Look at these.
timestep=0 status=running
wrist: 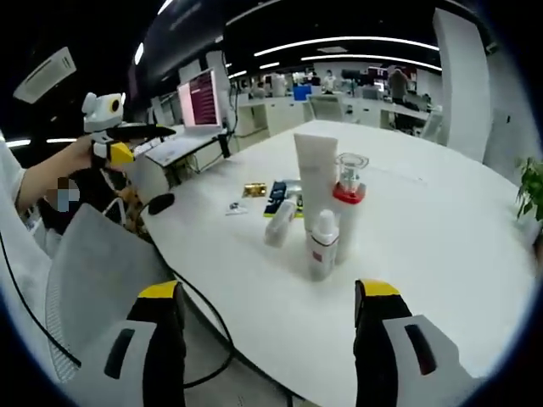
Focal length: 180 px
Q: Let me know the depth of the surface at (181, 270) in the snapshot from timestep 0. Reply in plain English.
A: It's about 0.302 m away.
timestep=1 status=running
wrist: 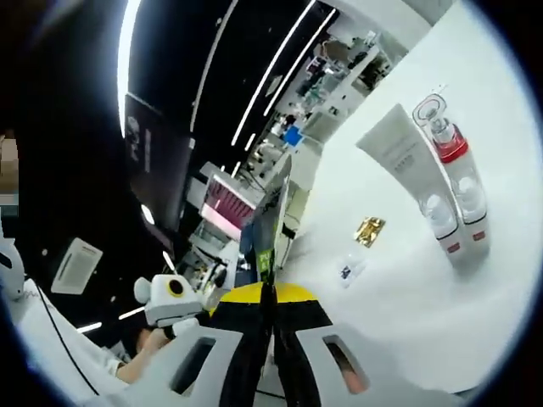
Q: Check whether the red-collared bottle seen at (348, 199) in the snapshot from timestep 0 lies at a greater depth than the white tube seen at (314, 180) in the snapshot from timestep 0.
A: nope
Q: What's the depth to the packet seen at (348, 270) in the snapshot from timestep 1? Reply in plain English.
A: About 0.318 m from the camera.
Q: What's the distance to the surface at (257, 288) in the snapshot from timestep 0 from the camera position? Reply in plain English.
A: Depth: 0.257 m.
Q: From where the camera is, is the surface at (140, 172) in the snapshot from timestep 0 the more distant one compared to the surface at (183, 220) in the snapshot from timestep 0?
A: yep
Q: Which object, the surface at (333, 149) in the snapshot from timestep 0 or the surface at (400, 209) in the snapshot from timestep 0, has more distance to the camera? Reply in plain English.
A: Looks like the surface at (400, 209) in the snapshot from timestep 0.
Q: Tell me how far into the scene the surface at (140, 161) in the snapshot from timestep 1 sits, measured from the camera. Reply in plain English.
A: It's roughly 0.561 m from the lens.
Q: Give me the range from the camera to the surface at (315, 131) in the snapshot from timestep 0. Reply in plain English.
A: Looks like 0.888 m.
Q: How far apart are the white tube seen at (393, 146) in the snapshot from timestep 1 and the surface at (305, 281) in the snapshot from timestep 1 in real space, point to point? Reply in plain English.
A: Around 0.401 m.
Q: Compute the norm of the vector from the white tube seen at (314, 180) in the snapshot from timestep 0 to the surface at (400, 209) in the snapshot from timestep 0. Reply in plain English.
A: About 0.264 m.
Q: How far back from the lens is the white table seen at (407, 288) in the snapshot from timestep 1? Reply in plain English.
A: 0.174 m from the camera.
